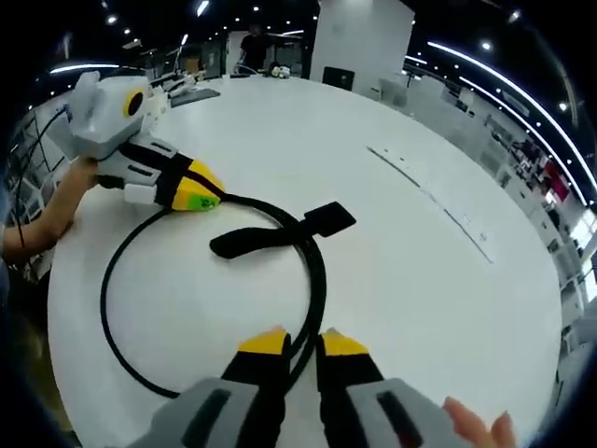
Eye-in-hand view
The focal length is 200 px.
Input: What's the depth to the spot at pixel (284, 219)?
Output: 18.1 centimeters
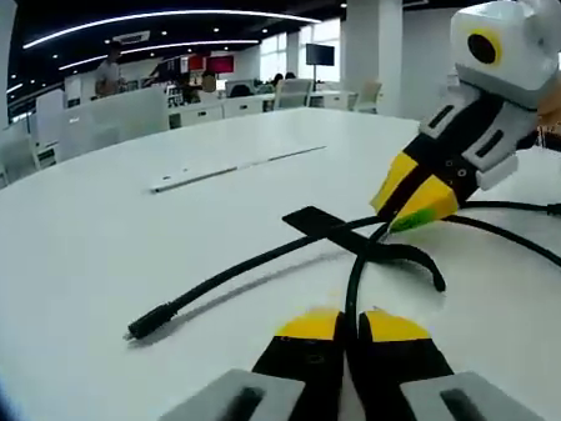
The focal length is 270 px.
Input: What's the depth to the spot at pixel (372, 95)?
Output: 307.6 centimeters
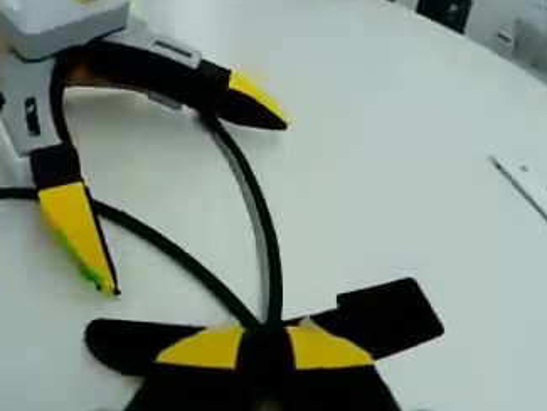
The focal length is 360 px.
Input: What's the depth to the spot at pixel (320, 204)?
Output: 19.5 centimeters
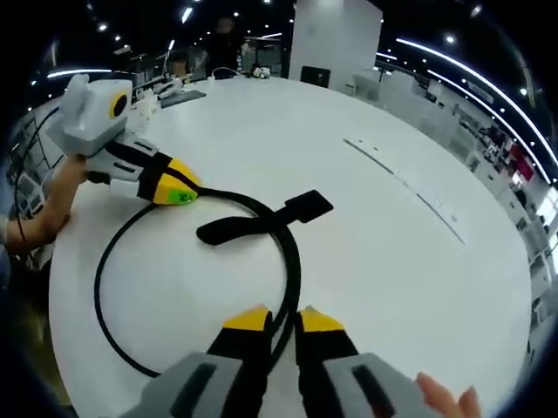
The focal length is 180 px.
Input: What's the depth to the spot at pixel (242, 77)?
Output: 113.6 centimeters
